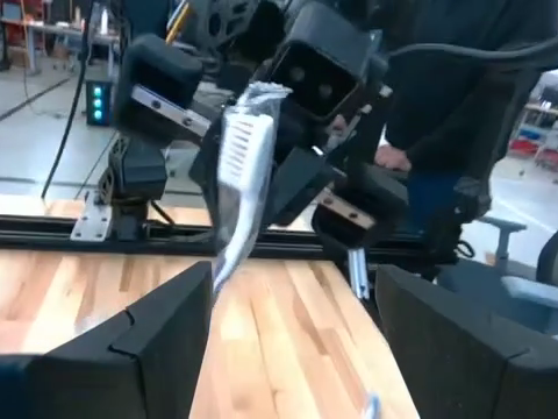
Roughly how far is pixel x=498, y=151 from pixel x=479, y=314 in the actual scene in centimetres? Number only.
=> 91.3
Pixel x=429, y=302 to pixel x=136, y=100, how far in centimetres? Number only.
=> 17.6
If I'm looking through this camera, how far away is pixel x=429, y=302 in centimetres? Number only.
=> 8.1
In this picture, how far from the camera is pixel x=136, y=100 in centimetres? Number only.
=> 19.7
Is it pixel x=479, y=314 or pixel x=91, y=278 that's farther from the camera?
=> pixel x=91, y=278
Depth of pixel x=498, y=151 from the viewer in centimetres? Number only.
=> 85.7
